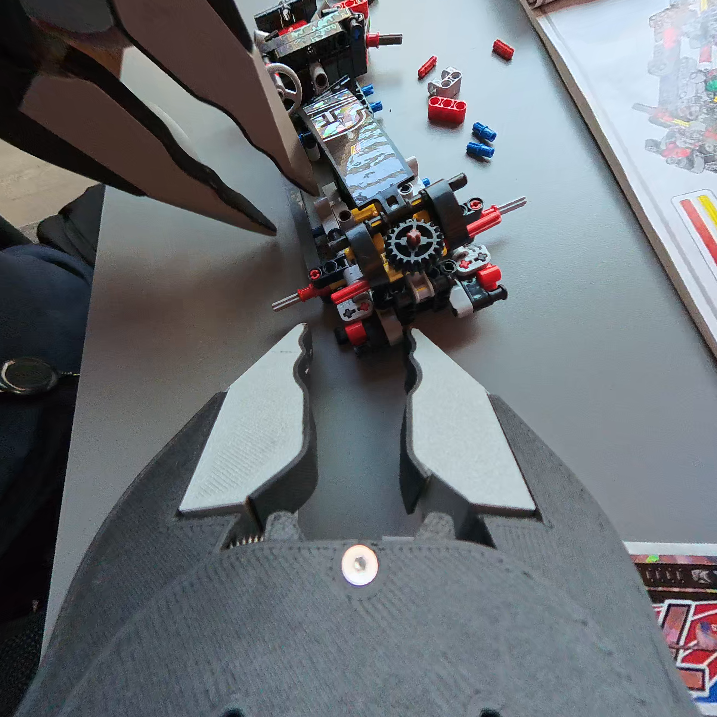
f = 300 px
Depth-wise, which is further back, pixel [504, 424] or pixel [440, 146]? pixel [440, 146]
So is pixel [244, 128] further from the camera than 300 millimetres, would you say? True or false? false
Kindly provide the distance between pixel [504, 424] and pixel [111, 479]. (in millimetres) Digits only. 197
